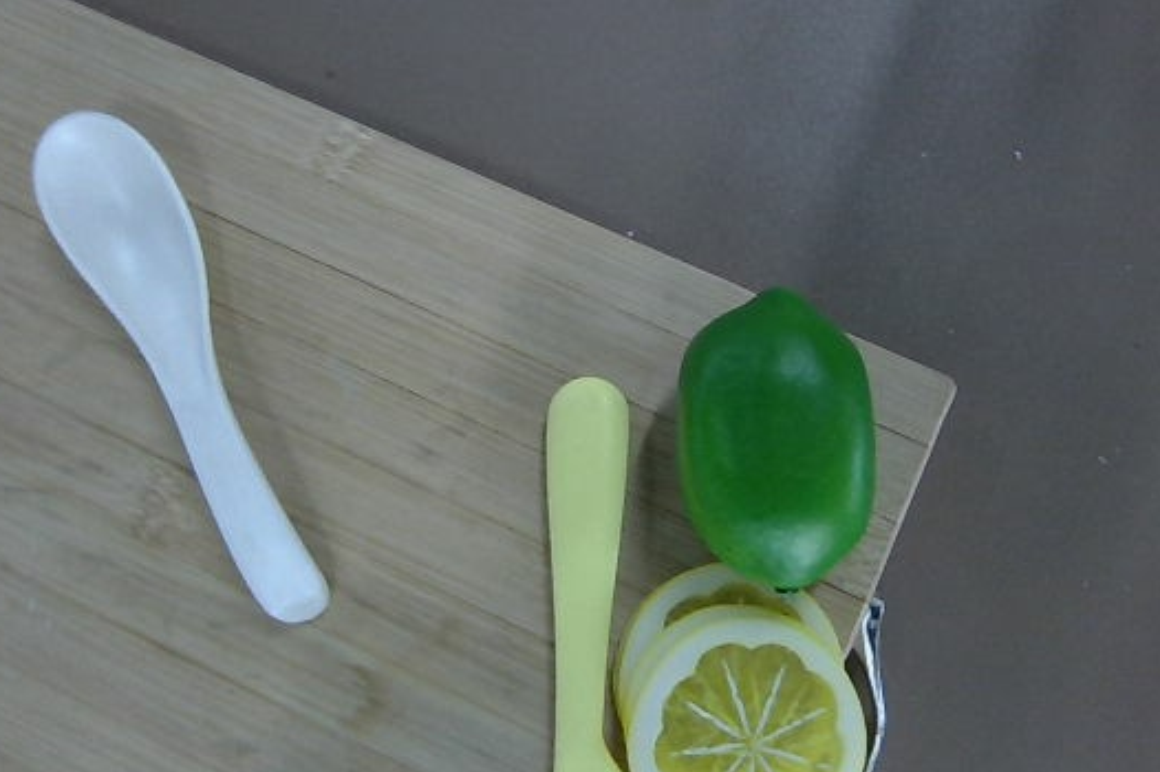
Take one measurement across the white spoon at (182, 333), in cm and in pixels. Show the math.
Physical span ~ 14.7 cm
Endpoints: (63, 118), (328, 594)
Apparent span = sqrt((328 - 63)**2 + (594 - 118)**2) = 545 px
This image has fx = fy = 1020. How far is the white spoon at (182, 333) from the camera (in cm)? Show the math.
Depth = focal length * physical span / apparent span = 1020 * 14.7 / 545 = 27.5 cm
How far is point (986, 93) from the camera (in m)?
0.307
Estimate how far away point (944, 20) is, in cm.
31.1
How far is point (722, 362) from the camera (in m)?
0.238
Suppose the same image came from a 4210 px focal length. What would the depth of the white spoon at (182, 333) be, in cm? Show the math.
Depth = focal length * physical span / apparent span = 4210 * 14.7 / 545 = 113.6 cm
